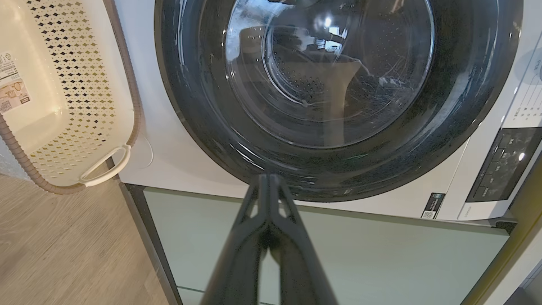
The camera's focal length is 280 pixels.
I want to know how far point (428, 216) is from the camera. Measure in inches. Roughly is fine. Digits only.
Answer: 20
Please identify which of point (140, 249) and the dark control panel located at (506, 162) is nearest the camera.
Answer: dark control panel located at (506, 162)
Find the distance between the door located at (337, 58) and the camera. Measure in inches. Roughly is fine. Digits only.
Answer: 16
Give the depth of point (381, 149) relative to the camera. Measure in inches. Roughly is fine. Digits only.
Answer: 17
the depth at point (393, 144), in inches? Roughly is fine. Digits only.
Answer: 17
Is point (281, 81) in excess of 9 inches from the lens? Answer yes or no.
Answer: Yes.
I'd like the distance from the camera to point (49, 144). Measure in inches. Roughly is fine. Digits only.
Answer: 18
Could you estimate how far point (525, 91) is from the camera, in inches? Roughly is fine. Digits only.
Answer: 15
